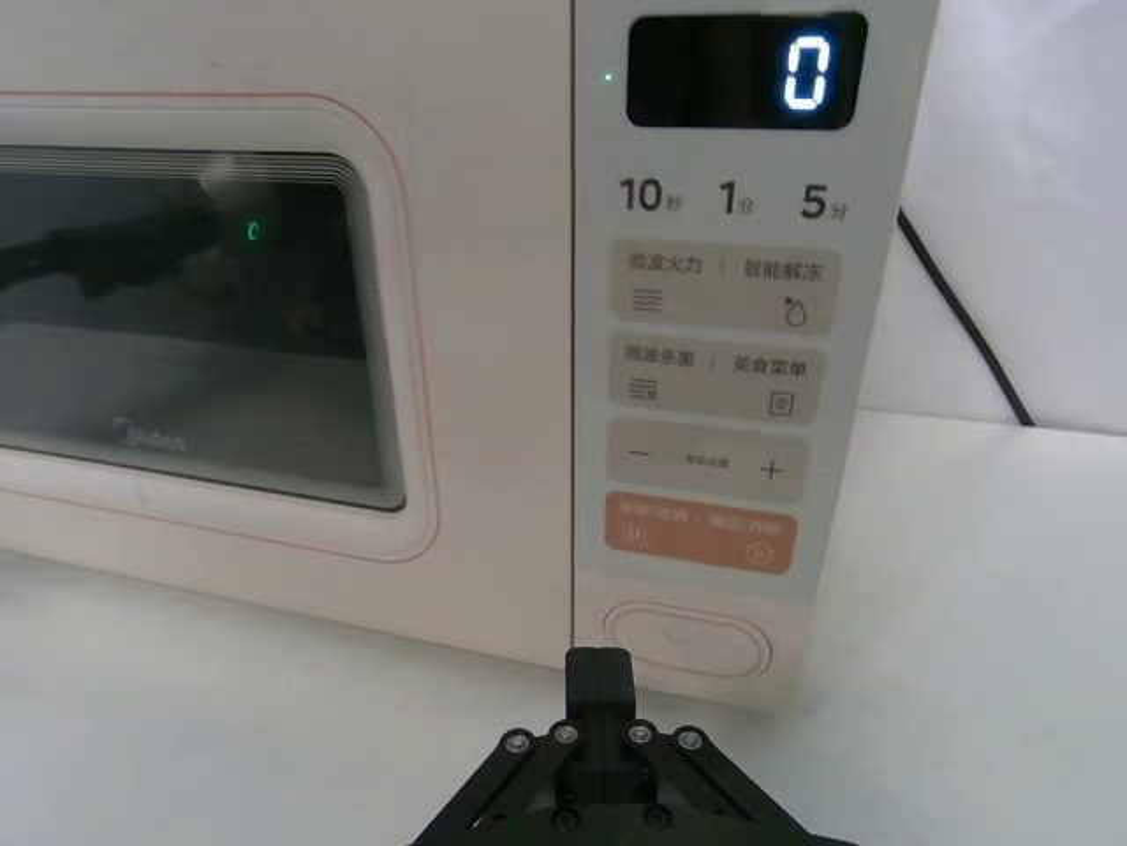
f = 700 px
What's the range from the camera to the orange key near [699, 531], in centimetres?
About 21 cm.
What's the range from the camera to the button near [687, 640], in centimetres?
About 24 cm.
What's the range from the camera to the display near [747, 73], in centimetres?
About 15 cm.
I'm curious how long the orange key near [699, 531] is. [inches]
About 2 in.
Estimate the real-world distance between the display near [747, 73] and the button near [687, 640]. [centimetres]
About 17 cm.
